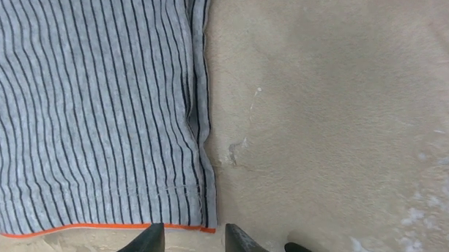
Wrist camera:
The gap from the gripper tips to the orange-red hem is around 0.055 metres.
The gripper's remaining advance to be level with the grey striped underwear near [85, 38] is 0.095 metres.
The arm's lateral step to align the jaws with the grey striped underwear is 0.061 metres left.
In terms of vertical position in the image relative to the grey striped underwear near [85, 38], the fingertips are further down.
